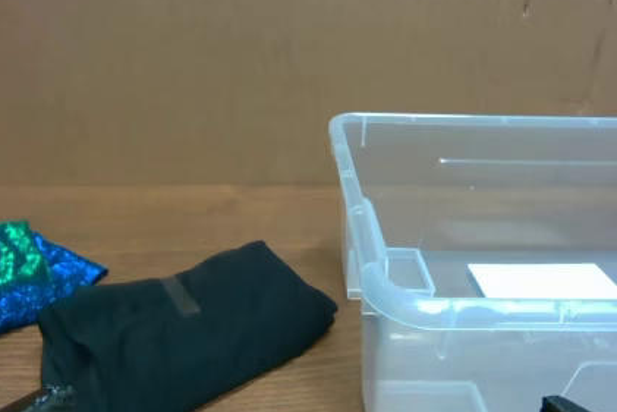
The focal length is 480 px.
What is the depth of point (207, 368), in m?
0.31
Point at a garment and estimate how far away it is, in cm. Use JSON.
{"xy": [156, 342], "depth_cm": 31.1}
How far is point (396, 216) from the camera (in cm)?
44.8
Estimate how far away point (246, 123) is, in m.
0.58
